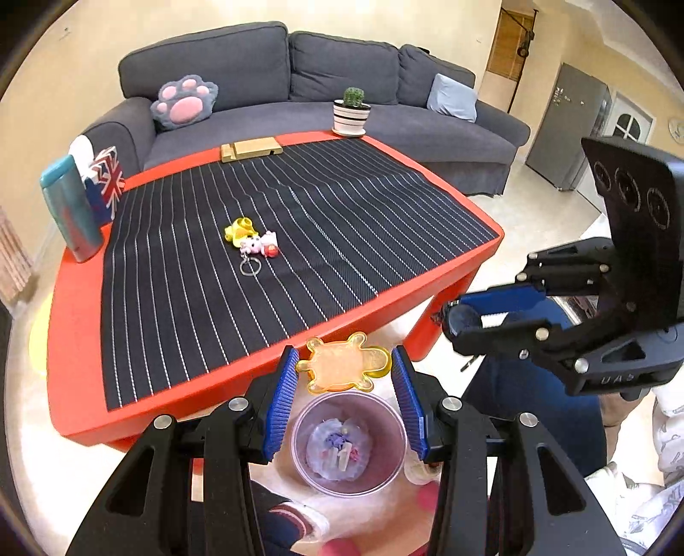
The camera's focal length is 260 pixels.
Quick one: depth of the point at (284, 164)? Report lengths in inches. 17.8
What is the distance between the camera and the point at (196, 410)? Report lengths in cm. 20.0
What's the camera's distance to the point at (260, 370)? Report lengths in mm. 214
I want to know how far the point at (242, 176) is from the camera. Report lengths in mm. 410
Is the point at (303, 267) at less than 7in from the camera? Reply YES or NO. NO
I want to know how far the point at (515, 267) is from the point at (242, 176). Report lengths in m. 1.255
